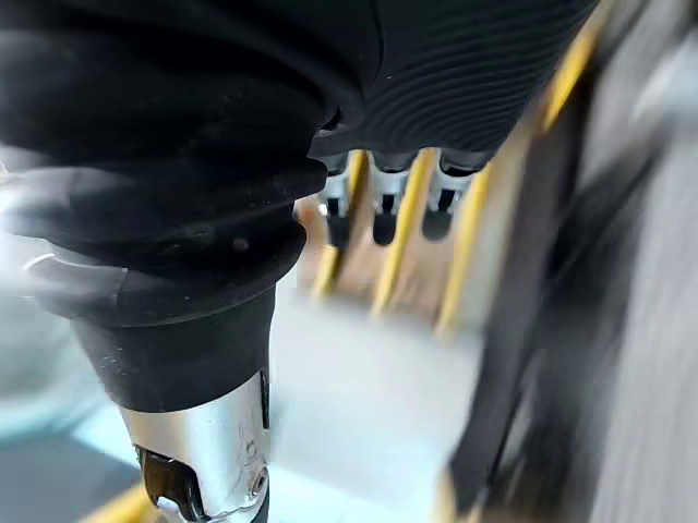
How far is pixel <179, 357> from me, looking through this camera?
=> 6.7 cm
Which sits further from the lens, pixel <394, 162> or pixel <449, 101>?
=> pixel <394, 162>
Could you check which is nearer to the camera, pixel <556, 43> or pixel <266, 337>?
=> pixel <556, 43>
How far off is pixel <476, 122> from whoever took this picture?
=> 8.3 cm
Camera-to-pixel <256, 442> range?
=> 9.0 cm
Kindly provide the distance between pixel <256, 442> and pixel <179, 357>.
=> 3.9 cm
